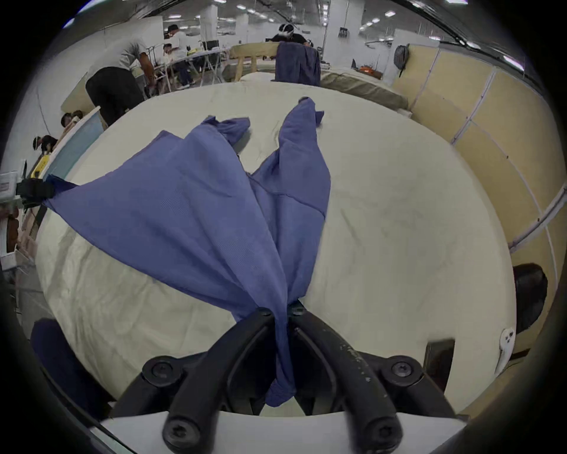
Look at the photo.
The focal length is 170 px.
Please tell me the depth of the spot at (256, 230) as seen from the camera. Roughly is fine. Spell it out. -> fifteen centimetres
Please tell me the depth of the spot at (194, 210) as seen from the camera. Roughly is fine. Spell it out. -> seventeen centimetres
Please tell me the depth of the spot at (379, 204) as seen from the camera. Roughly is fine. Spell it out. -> twenty-five centimetres
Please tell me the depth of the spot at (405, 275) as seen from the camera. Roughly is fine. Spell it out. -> nineteen centimetres
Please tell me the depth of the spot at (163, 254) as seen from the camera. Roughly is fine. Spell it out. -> fifteen centimetres
